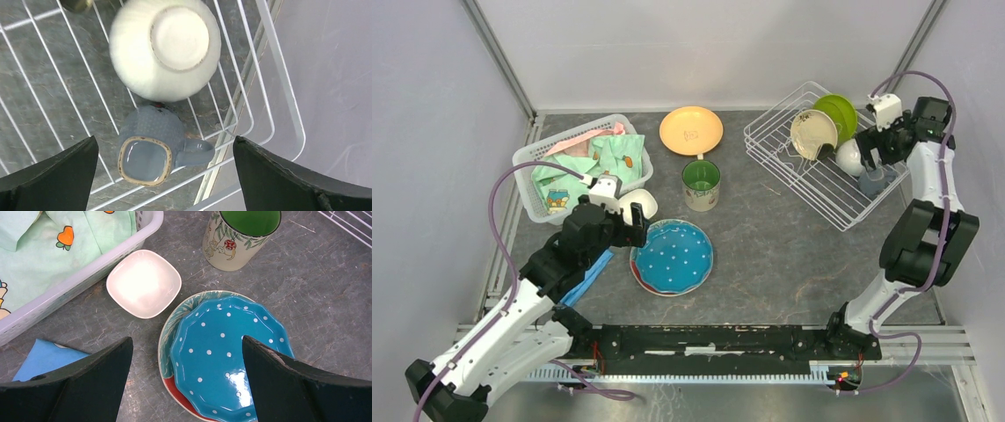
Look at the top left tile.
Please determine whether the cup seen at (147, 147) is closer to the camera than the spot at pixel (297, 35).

Yep.

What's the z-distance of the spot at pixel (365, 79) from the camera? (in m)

0.228 metres.

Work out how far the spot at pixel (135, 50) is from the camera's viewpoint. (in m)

0.201 metres.

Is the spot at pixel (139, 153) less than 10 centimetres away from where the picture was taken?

Nope.

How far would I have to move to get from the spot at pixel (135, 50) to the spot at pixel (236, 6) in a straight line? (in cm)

18.0 centimetres.

